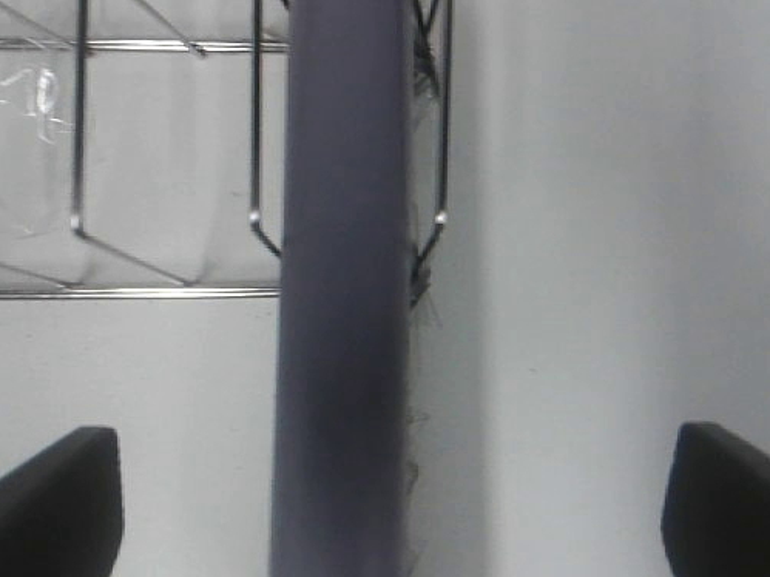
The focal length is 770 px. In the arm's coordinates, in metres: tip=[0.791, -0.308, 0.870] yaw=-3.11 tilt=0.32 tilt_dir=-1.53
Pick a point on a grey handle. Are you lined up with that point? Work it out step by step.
Grey handle: at (343, 323)
Going straight down, the gripper lands at: (391, 429)
Offset right in the image: about -0.010 m
Offset up in the image: about 0.020 m
Image right, in the arm's axes = (cos(yaw), sin(yaw)) = (cos(-3.11), sin(-3.11)) = (-1.000, -0.032)
Image up, in the arm's axes = (-sin(yaw), cos(yaw)) = (0.032, -1.000)
Move = offset right * image right + offset up * image up = -0.010 * (-1.000, -0.032) + 0.020 * (0.032, -1.000) = (0.011, -0.020) m
Target = tip + move = (0.791, -0.308) + (0.011, -0.020) = (0.802, -0.328) m
Distance to move = sqrt(0.011^2 + (-0.020)^2) = 0.023 m
Lined up (within 0.02 m)? 0.023 >= 0.02, so no
